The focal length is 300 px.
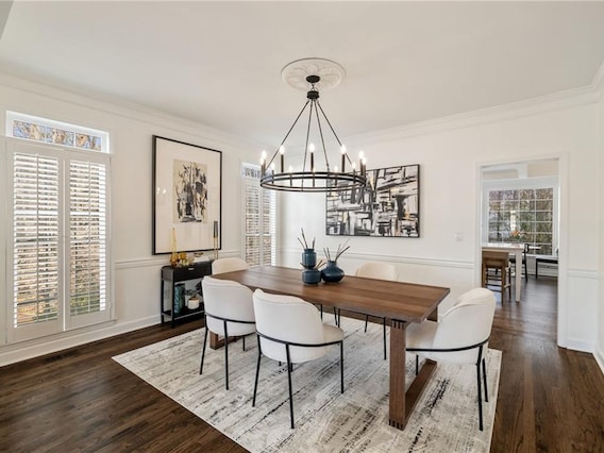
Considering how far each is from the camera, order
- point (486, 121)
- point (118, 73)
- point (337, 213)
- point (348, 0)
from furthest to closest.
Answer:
1. point (337, 213)
2. point (486, 121)
3. point (118, 73)
4. point (348, 0)

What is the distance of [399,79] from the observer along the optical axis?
2.89 m

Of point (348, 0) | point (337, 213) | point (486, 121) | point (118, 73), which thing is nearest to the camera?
point (348, 0)

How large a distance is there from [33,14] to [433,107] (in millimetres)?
3707

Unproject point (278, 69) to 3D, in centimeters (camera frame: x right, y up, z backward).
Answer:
(-21, 140, -272)

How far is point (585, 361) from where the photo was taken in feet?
9.52

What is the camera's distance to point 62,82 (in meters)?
3.07

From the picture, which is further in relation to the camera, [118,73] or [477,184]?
[477,184]

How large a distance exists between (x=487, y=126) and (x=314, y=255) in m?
2.77

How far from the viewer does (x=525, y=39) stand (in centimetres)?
226

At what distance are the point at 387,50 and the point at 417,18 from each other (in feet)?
1.25

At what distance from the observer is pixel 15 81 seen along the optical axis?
292 cm

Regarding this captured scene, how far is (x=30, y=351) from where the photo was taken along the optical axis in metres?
3.03

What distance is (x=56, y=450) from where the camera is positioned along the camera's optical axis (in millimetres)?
1817

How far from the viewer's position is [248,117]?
4014mm

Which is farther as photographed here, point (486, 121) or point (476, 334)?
point (486, 121)

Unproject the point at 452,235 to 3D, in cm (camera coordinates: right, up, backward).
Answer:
(198, -12, -398)

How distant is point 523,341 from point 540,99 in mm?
2681

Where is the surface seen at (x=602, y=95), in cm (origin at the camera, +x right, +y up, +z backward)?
(290, 127, -290)

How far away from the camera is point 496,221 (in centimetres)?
846

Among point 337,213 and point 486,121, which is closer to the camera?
point 486,121

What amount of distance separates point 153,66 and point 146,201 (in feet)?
5.61

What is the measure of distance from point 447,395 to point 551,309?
11.4 ft
